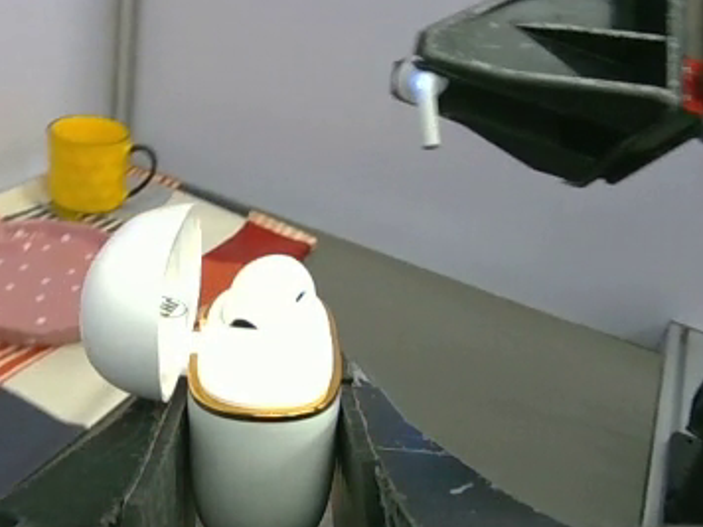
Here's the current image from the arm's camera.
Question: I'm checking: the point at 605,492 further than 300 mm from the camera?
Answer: Yes.

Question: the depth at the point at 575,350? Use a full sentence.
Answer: The z-distance from the camera to the point at 575,350 is 791 mm.

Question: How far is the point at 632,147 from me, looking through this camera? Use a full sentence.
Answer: The photo places the point at 632,147 at a depth of 273 mm.

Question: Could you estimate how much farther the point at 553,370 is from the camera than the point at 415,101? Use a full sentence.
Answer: The point at 553,370 is farther from the camera than the point at 415,101 by 495 mm.

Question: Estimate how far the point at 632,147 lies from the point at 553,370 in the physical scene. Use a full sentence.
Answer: In the real scene, the point at 553,370 and the point at 632,147 are separated by 506 mm, point to point.

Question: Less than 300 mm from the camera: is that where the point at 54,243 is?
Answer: No.

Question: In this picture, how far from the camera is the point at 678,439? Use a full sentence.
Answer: The photo places the point at 678,439 at a depth of 653 mm.

